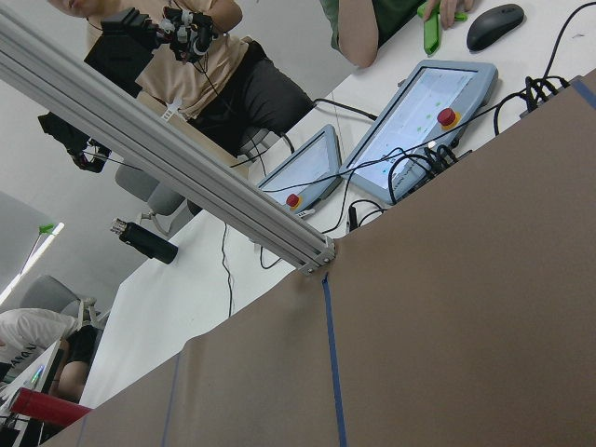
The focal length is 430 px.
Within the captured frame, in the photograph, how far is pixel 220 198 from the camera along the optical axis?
565 millimetres

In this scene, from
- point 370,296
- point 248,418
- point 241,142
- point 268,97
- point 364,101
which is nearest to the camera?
point 370,296

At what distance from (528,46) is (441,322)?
1.804 feet

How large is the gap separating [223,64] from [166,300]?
2.813ft

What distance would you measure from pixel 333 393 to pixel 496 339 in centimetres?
20.8

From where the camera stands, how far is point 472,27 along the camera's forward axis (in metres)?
0.825

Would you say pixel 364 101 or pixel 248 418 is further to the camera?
pixel 364 101

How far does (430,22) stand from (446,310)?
73.5 centimetres

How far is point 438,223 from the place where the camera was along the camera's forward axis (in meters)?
0.542

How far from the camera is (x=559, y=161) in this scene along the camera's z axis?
0.461m

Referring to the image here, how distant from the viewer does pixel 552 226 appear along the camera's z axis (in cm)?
42.9

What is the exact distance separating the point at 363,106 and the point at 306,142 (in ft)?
0.549

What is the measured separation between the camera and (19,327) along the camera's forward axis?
2.271 metres

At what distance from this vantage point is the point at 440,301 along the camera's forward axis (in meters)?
0.481

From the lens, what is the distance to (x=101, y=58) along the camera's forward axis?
106.2cm

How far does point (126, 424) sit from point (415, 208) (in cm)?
73.0

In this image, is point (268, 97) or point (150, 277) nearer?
point (268, 97)

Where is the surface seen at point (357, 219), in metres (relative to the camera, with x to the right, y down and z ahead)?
(0.111, -0.005, 0.826)

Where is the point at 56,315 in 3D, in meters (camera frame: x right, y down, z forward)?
(-1.376, 0.528, 2.436)

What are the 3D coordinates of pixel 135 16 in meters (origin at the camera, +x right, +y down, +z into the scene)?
(-0.406, -0.511, 1.067)

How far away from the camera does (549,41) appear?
0.706 metres

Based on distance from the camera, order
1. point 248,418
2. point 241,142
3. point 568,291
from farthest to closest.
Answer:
point 241,142 → point 248,418 → point 568,291

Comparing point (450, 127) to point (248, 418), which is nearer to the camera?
point (248, 418)
